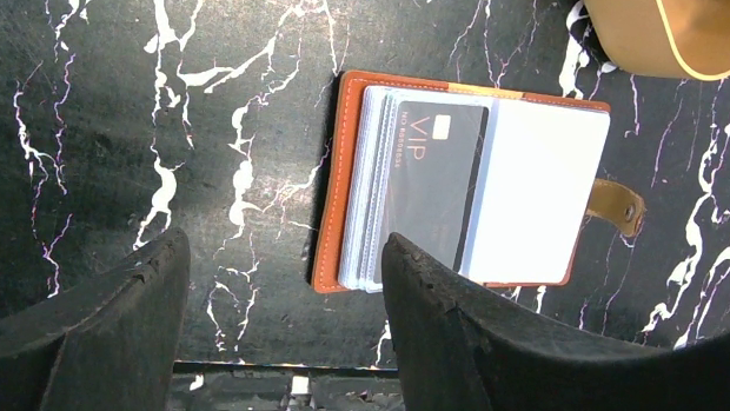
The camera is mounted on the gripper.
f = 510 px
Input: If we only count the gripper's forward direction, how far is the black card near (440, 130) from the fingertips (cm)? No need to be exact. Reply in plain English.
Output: Only counting the approach direction, the black card near (440, 130) is forward of the fingertip plane by 8 cm.
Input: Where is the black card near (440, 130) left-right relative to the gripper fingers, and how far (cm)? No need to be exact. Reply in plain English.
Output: The horizontal offset in the image from the tool tip to the black card near (440, 130) is 7 cm right.
